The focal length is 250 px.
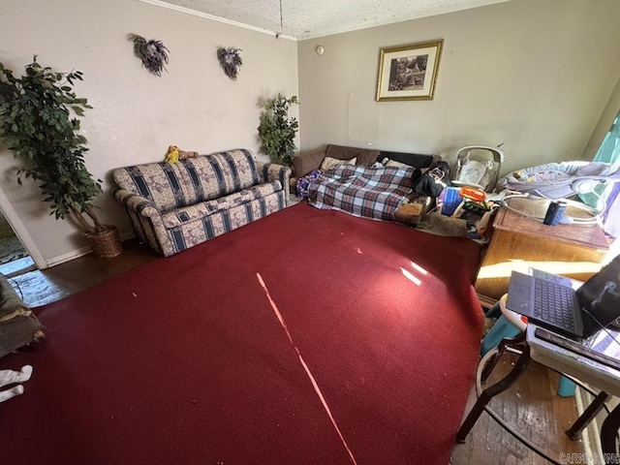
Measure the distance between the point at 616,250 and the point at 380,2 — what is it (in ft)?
9.51

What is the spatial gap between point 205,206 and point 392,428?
239 cm

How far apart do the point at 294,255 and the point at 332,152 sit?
2.27 meters

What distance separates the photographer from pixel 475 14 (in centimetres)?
265

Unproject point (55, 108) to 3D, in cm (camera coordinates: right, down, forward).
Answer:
(-188, -91, 186)

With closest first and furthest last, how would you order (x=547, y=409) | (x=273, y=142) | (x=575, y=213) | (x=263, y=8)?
(x=547, y=409), (x=575, y=213), (x=263, y=8), (x=273, y=142)

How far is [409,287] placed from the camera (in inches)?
79.6

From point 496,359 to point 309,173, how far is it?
3.21m

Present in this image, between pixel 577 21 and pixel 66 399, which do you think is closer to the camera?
pixel 66 399

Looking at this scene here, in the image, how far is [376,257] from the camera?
241 centimetres

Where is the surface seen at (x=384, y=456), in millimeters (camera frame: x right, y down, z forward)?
(317, 959, 1071)

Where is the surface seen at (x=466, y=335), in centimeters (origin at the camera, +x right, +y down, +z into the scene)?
(100, 66, 160)

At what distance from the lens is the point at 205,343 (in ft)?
5.15

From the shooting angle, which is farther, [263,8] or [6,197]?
[263,8]

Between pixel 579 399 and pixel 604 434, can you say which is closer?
pixel 604 434

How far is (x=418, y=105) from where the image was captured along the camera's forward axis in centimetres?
327

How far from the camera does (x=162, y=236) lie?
229 centimetres

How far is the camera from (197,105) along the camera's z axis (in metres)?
3.05

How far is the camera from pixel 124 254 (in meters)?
2.55

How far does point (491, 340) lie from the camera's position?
146 cm

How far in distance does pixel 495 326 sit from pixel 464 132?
255 cm

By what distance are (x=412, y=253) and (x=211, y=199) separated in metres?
2.37

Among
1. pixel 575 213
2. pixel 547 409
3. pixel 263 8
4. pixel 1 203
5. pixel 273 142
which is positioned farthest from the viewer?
pixel 273 142
